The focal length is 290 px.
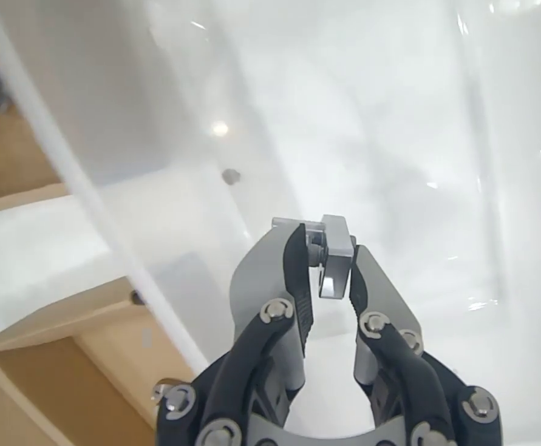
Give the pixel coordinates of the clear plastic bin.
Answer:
(535, 172)

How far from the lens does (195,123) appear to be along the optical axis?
0.20 m

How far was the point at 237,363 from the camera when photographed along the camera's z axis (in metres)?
0.08

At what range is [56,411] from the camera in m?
0.30

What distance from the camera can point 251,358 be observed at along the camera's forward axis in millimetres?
78

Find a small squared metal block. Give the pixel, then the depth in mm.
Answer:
(335, 252), 118 mm

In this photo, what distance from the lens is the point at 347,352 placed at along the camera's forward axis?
0.25 metres

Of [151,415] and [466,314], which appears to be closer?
[466,314]

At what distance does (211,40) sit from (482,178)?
0.18 metres

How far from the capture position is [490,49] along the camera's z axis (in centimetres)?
14.4

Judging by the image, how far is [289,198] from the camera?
0.21 metres

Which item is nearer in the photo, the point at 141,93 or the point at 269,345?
the point at 269,345

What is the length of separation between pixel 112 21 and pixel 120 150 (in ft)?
0.23

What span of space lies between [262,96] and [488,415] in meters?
0.19

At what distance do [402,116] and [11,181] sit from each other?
12.21 inches

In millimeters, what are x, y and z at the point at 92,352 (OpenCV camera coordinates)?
(-200, 145, 337)

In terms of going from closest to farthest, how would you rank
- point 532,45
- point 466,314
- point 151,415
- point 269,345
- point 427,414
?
point 427,414 < point 269,345 < point 532,45 < point 466,314 < point 151,415

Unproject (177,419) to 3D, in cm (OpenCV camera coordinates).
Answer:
(-2.3, 4.8, 6.9)

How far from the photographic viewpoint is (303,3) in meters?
0.17
